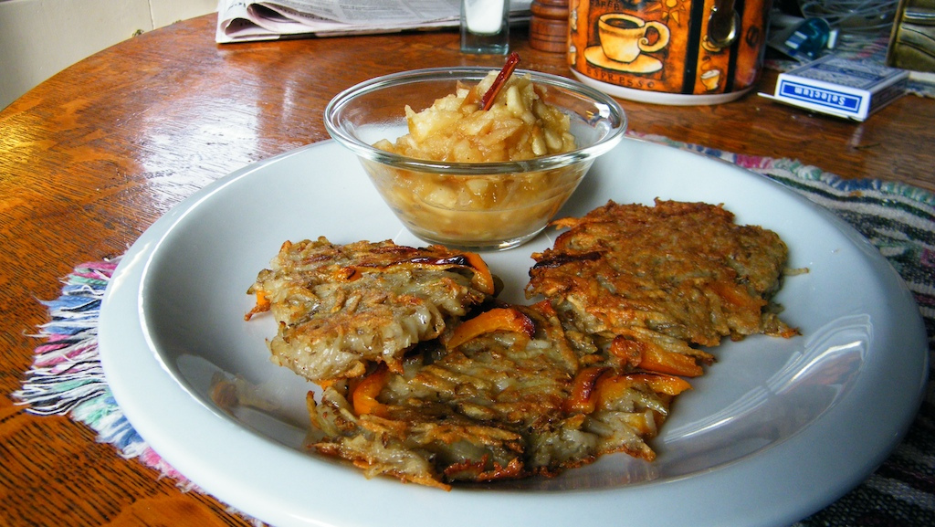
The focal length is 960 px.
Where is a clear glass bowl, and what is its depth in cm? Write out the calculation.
Location: (470, 185)
Edge pixels: (333, 138), (614, 146)
Span in pixels = √((614 − 333)² + (146 − 138)²) = 281 px
True span ≈ 11.3 cm
Distance = focal length × true span ÷ span in pixels = 960 × 11.3 ÷ 281 = 38.6 cm
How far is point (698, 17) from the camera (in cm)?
51.2
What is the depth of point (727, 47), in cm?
52.7
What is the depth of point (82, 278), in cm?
36.5
